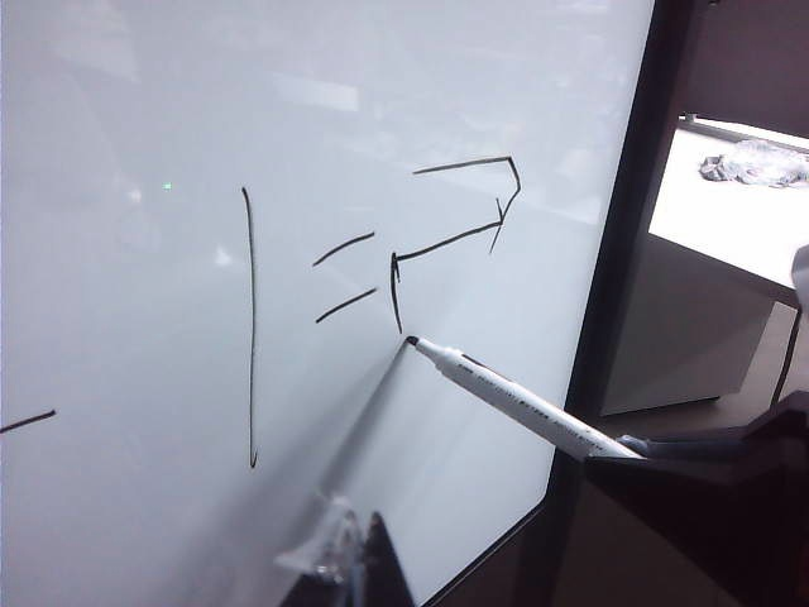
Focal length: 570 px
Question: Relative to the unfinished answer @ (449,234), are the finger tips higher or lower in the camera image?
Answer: Lower

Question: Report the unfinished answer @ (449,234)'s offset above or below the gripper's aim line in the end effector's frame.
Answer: Down by 2.9 cm

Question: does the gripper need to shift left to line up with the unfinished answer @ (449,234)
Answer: No

